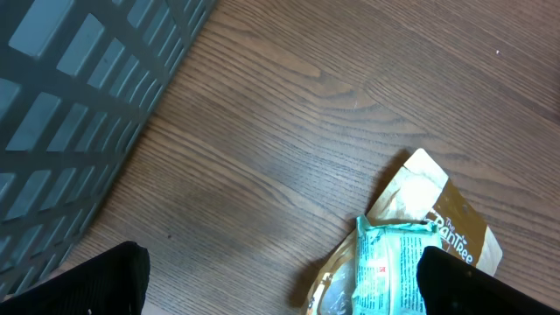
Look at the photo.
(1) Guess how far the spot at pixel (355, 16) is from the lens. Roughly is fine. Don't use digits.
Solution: thirty centimetres
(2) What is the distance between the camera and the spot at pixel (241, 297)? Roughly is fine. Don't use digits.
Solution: twenty-eight centimetres
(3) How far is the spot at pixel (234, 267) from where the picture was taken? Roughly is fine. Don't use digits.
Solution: twenty-eight centimetres
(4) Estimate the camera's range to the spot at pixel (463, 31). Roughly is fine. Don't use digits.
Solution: thirty-one centimetres
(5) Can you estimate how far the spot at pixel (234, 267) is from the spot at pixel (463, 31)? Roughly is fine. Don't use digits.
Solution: thirty-five centimetres
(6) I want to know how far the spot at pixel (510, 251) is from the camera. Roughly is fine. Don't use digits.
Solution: thirty-one centimetres
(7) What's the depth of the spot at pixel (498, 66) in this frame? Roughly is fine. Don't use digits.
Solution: thirty-one centimetres
